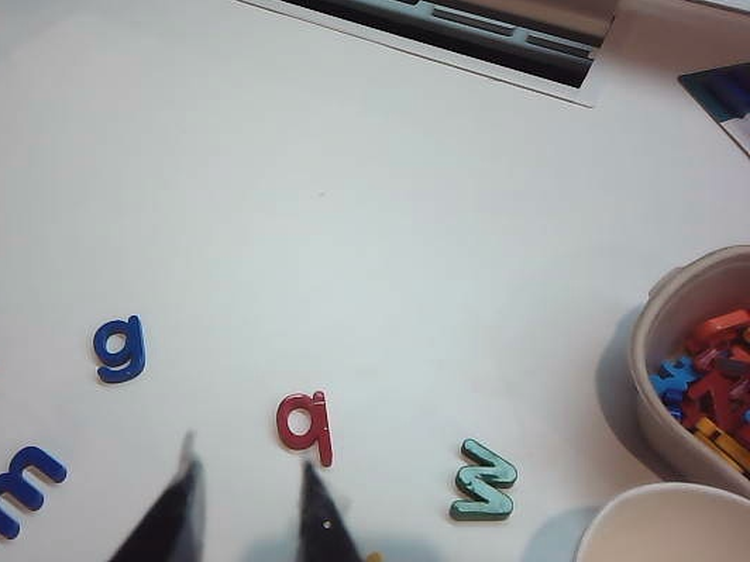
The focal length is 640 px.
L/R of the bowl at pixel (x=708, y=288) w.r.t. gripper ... right
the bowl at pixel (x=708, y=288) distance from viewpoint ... 28 centimeters
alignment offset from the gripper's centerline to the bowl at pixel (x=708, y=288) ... right: 18 centimeters / down: 9 centimeters
